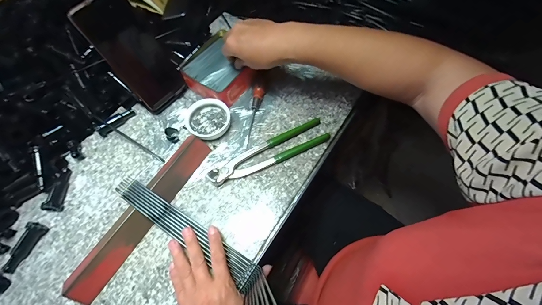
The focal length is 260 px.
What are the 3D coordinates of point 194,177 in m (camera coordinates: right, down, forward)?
(-0.121, 0.040, 0.410)

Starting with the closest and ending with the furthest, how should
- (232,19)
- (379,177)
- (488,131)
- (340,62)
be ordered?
(488,131) < (340,62) < (232,19) < (379,177)

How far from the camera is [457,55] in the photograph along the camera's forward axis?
315 millimetres

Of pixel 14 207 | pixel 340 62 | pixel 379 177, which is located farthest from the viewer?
pixel 379 177

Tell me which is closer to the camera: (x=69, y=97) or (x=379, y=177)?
(x=69, y=97)

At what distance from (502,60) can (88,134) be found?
0.962 metres

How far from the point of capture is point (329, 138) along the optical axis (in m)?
0.427

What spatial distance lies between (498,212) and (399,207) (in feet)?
3.487

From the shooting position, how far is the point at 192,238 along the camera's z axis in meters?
0.343

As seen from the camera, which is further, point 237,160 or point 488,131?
point 237,160

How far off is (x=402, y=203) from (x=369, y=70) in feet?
3.403

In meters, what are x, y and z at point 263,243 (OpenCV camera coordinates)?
(-0.010, 0.128, 0.362)

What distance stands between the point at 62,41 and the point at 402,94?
54.5 centimetres

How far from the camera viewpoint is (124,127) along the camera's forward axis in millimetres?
456

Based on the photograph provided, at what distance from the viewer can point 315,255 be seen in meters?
0.555

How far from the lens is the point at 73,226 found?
1.261 ft

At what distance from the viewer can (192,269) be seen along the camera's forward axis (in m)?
0.324

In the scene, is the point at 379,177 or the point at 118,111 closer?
the point at 118,111

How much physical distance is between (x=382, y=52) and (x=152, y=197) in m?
0.366

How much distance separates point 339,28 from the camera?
0.339 metres

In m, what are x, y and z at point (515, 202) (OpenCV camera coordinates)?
(0.195, 0.040, 0.205)

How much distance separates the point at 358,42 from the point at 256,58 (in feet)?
0.460

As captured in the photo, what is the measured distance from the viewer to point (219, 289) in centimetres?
30.9
